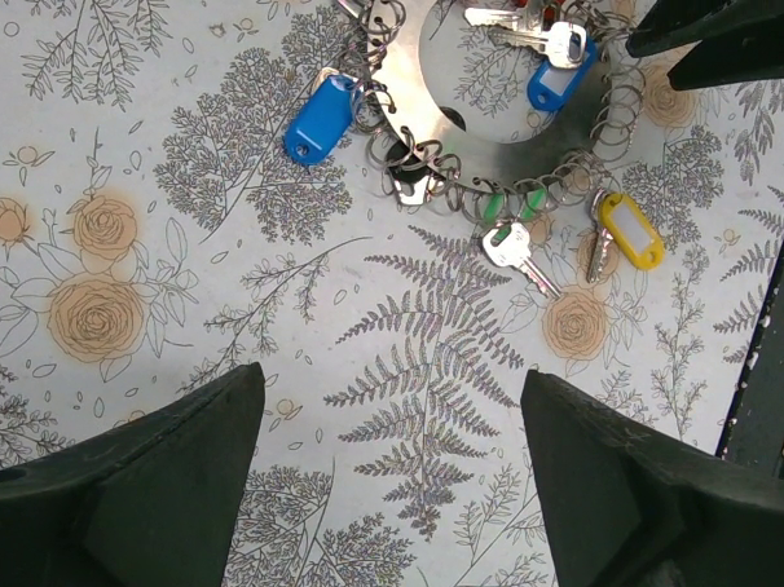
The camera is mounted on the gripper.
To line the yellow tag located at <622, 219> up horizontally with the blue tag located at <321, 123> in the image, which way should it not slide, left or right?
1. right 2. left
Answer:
1.
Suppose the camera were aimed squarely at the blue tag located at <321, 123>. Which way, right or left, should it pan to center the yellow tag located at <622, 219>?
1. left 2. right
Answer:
2.
